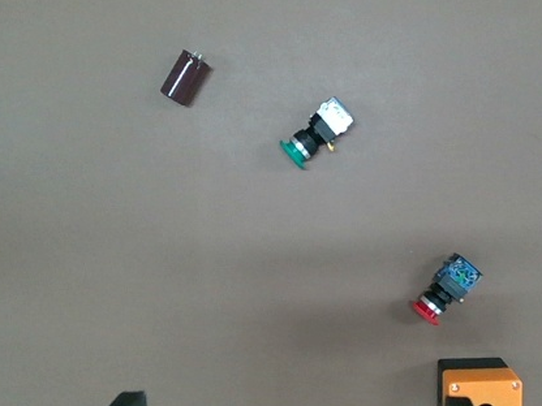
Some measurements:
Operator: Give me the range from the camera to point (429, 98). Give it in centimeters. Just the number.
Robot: 53.8
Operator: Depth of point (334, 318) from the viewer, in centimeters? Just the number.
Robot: 57.4
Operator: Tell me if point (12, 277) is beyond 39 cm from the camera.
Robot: yes
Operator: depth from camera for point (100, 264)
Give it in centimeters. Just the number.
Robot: 60.4
